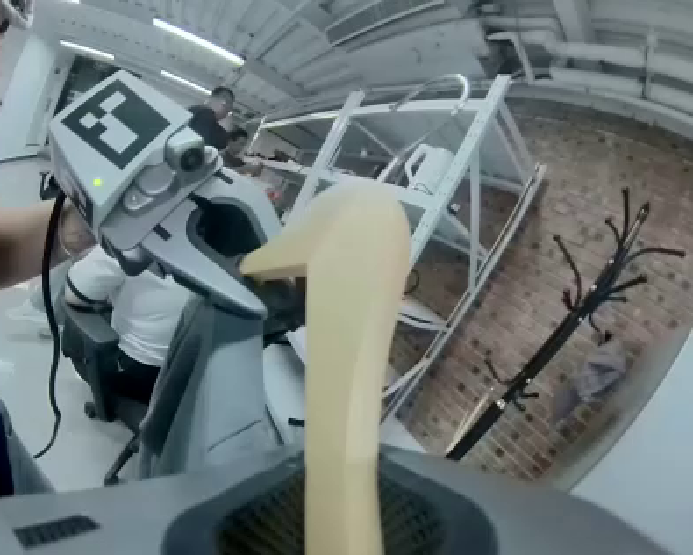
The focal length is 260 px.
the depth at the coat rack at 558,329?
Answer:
Depth: 68.1 centimetres.
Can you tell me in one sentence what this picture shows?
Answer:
A wide-angle, tilted view of an indoor workspace shows a pale yellow curved piece in the foreground, a grey device with a black-and-white square marker, people in the background, and a black coat stand near a brick wall.
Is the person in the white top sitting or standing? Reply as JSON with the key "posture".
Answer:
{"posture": "sitting"}
